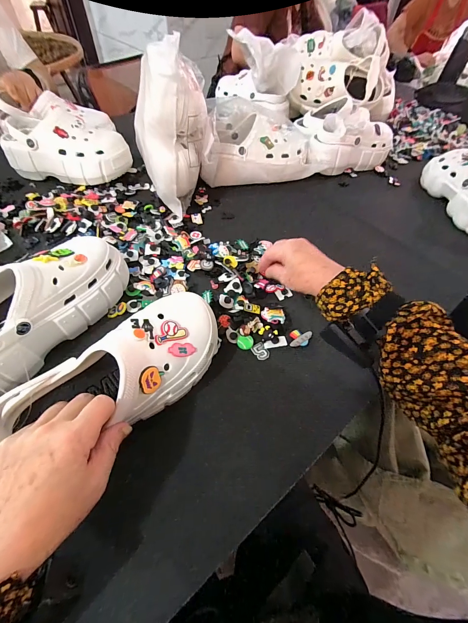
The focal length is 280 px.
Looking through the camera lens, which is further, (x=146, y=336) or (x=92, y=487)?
(x=146, y=336)

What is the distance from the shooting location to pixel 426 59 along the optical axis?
1.737 m

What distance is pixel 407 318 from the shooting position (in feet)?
0.924

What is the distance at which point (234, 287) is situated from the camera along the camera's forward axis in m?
0.449

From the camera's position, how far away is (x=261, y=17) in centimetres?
112.1

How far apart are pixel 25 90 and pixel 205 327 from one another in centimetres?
72.5

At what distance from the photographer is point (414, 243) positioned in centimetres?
55.8

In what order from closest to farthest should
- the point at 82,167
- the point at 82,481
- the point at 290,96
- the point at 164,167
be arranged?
the point at 82,481 → the point at 164,167 → the point at 82,167 → the point at 290,96

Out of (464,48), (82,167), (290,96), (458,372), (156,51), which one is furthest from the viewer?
(464,48)

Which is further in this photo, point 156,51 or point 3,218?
point 3,218

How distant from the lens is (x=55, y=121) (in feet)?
1.812

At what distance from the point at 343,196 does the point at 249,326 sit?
17.81 inches

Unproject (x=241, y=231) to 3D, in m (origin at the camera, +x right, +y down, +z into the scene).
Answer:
(0.015, -0.164, 0.567)

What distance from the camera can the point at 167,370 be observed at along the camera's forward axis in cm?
29.1

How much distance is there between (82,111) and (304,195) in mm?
548

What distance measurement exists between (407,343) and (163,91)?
1.578ft

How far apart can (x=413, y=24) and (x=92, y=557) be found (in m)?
2.966

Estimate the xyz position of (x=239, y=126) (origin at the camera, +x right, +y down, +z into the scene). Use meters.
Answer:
(0.012, -0.428, 0.640)

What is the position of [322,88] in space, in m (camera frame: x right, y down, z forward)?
(0.247, -0.626, 0.779)

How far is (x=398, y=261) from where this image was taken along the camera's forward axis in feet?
1.782

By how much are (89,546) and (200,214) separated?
526mm

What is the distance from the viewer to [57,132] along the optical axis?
54.9 centimetres

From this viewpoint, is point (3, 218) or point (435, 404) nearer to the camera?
point (435, 404)
